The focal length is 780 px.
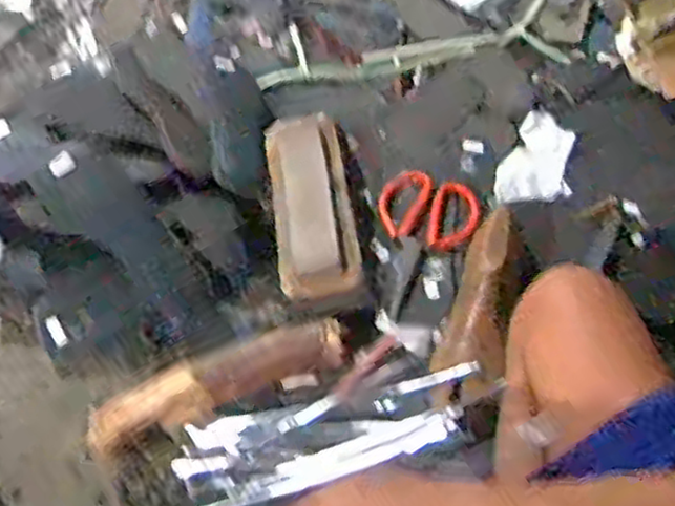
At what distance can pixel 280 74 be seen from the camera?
3.482 feet

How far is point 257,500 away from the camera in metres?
0.785

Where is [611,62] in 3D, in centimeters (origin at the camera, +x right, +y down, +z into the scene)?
(36.6, -25.5, 103.6)

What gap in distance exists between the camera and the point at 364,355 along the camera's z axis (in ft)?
2.712

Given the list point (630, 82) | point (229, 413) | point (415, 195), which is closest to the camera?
point (229, 413)

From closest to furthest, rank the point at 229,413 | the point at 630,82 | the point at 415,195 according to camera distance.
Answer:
the point at 229,413, the point at 415,195, the point at 630,82

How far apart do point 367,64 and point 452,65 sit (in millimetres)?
116

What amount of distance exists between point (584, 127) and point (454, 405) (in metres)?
0.418

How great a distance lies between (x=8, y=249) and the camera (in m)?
0.883

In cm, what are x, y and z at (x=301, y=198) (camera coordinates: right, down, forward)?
(-4.0, -6.0, 87.9)

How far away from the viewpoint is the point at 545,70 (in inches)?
41.08

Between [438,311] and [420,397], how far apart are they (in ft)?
0.313

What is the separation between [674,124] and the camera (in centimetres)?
98.3

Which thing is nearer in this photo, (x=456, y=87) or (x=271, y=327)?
(x=271, y=327)

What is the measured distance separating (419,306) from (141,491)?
342 mm

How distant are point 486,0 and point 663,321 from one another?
52.1 centimetres

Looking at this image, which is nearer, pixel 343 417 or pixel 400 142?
pixel 343 417

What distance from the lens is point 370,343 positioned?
82.9 centimetres

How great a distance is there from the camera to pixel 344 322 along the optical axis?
83.0cm

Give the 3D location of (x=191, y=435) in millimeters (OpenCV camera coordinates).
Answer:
(-148, 185, 803)

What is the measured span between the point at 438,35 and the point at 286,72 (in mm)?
218

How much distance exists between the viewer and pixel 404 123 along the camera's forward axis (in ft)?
3.309

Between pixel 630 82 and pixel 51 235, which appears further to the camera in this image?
pixel 630 82
